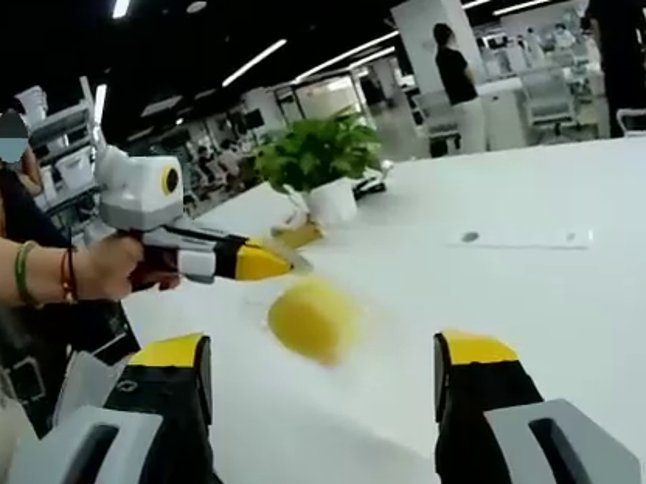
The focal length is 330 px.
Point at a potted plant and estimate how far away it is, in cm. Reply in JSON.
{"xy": [314, 160], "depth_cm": 84.9}
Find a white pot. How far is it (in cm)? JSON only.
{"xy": [331, 203], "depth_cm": 94.1}
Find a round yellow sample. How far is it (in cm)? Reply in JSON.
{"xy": [314, 320], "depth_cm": 27.3}
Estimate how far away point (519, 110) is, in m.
2.75
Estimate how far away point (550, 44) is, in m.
4.67
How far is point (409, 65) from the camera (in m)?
5.79
